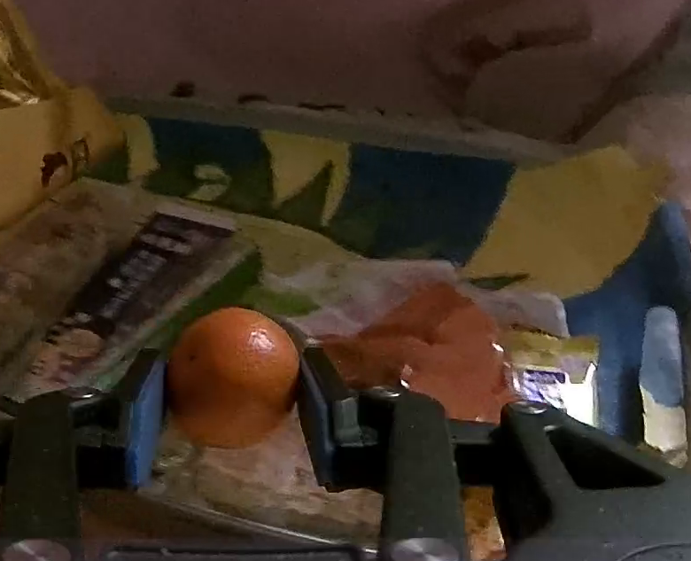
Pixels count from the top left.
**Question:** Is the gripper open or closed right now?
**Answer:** Partly open, around a round fruit

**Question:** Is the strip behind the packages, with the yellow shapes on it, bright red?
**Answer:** No, the strip with the yellow shapes is mostly dark blue.

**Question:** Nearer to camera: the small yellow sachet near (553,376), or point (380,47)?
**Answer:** small yellow sachet near (553,376)

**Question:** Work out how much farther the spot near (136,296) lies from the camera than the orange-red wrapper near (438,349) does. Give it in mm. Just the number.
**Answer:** 68

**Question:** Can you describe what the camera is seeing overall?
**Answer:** A dark two-fingered gripper has a round orange fruit between its fingers, above a cluttered group of packages. Around it are a shiny orange-red item, a small yellow and white packet and a flat package with a dark label. Behind them is a blue and yellow patterned strip, with a pinkish surface at the top of the view.

